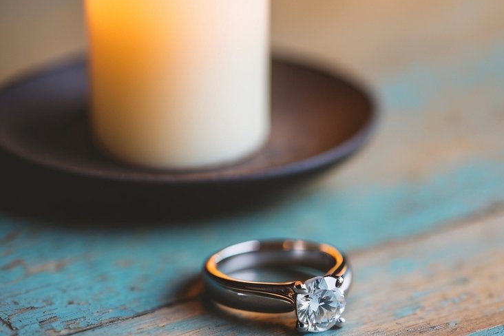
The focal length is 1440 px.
Q: Checking: how far is the round diamond from my camera right now (cm)?
A: Around 20.5cm
Q: Estimate the distance that separates the engagement ring at x=281, y=295 and the candle at x=177, y=26. [cm]
A: Around 5.1cm
